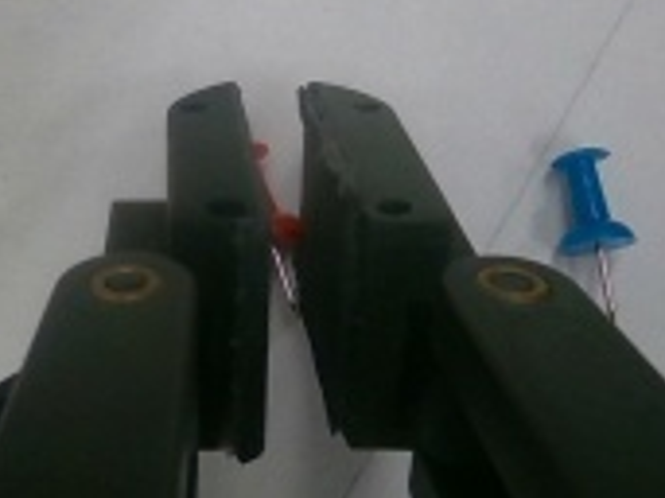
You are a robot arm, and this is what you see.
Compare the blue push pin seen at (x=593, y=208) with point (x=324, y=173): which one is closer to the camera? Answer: point (x=324, y=173)
